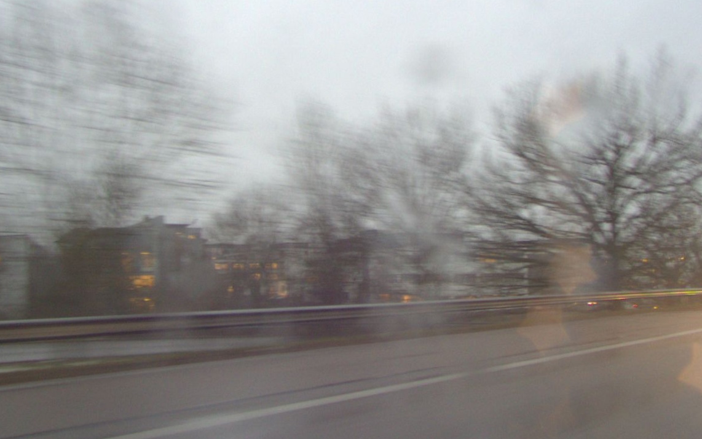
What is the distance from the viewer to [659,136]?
2662cm

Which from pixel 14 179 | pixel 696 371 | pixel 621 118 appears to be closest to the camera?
pixel 696 371

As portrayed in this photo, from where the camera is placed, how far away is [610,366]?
9.55m

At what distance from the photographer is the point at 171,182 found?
15003mm

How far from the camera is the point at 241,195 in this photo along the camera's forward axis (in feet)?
121

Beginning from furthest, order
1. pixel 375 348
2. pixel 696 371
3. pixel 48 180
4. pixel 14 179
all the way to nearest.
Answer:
1. pixel 48 180
2. pixel 14 179
3. pixel 375 348
4. pixel 696 371

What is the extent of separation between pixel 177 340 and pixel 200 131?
15.5 meters

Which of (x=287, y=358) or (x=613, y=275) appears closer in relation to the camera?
(x=287, y=358)

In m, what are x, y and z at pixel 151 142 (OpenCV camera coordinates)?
(-5.55, -2.04, 16.70)

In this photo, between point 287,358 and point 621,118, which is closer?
point 287,358

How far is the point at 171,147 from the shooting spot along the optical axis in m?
16.3

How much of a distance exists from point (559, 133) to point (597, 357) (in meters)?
18.0

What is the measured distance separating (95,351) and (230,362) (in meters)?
15.9

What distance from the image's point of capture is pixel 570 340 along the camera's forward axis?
42.9ft

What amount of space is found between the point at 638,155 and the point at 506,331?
17.7m

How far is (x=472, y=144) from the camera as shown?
24.9 metres

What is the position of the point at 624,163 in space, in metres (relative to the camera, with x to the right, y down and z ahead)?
(13.50, -2.59, 31.79)

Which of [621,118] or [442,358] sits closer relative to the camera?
[442,358]

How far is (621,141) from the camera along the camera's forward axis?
26.5 meters

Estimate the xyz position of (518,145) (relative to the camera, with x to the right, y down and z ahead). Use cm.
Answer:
(718, -304, 2746)

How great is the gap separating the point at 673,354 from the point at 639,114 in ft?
72.8

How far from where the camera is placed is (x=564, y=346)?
12.0 meters

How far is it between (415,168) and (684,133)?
1084cm
